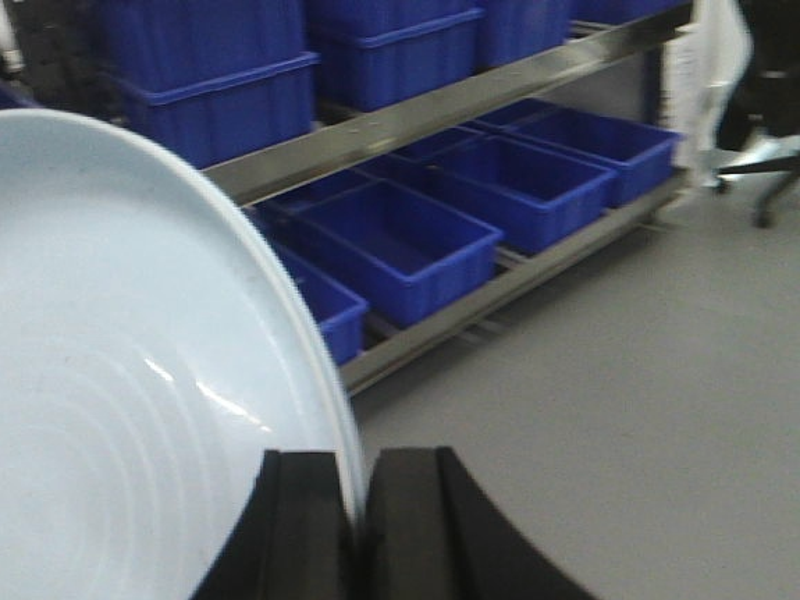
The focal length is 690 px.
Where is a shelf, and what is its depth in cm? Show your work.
Pixel: (438, 117)
Edges: (445, 88), (458, 124)
Span in the image = sqrt((458 - 445)^2 + (124 - 88)^2) = 38 px
Real span ≈ 9.3 cm
Depth = focal length * real span / span in the image = 690 * 9.3 / 38 = 168.9 cm
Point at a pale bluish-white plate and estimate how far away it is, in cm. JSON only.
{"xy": [78, 419], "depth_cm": 18.8}
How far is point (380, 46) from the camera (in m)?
1.509
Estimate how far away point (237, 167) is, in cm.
136.0
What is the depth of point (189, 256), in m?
0.182
